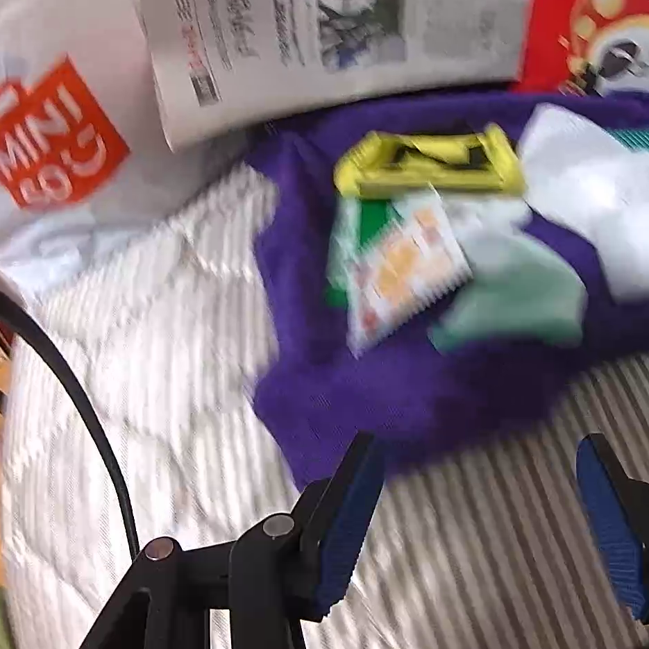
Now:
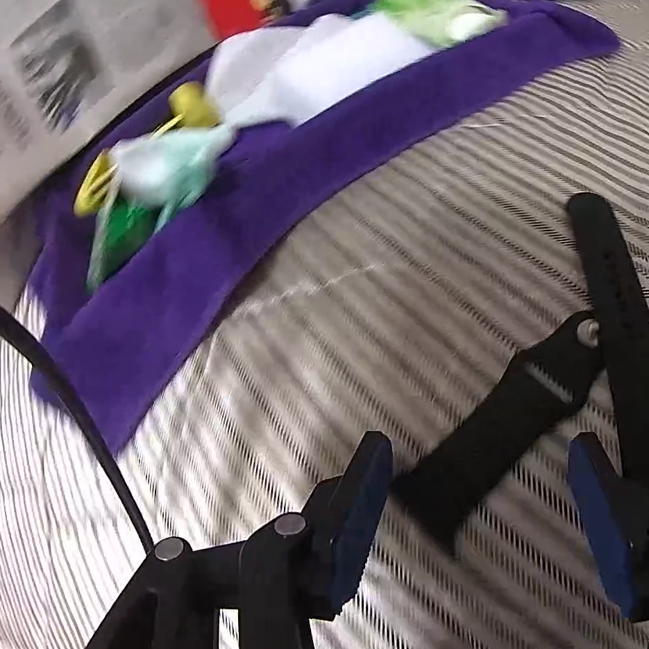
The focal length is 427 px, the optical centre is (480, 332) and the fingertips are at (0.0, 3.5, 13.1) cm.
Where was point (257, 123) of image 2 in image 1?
[553, 221]
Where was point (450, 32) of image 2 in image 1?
out of view
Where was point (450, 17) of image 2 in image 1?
out of view
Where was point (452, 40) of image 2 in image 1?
out of view
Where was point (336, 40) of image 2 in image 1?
out of view
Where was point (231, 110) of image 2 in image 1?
[533, 188]
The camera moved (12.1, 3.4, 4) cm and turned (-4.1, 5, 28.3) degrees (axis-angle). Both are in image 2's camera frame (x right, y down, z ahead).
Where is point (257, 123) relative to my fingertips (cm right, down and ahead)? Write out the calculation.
Same point in image 1: (553, 221)
Lens distortion: too large to triangulate
Depth ≈ 21.7 cm
Right of the camera ≈ -13.9 cm
Down from the camera ≈ -13.1 cm
From the fingertips = (right, down, depth) − fingertips = (-13.9, -13.1, 21.7) − (0.0, 3.5, 13.1) = (-13.9, -16.6, 8.6) cm
If I closed now, would that point be between the fingertips? no
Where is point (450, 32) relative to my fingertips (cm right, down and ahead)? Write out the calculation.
Same point in image 1: out of view, so can't triangulate
Depth ≈ 21.7 cm
Right of the camera ≈ -1.9 cm
Down from the camera ≈ -18.6 cm
From the fingertips = (right, down, depth) − fingertips = (-1.9, -18.6, 21.7) − (0.0, 3.5, 13.1) = (-1.9, -22.1, 8.6) cm
If I closed now, would that point be between the fingertips? no
